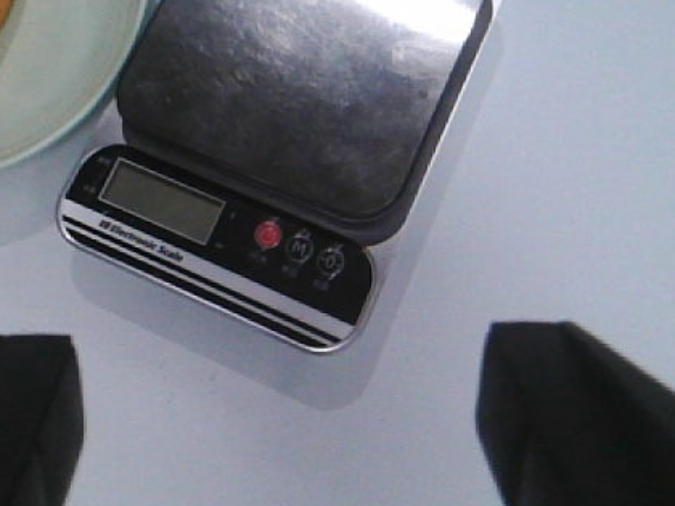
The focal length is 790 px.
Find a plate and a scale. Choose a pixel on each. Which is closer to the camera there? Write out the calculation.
Plate: at (61, 48), depth ≈ 39.9 cm
Scale: at (293, 77), depth ≈ 34.6 cm
Compare the depths: 34.6 < 39.9
Closer to the camera: scale
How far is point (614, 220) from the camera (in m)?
0.35
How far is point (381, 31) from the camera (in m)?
0.35
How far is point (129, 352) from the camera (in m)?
0.36
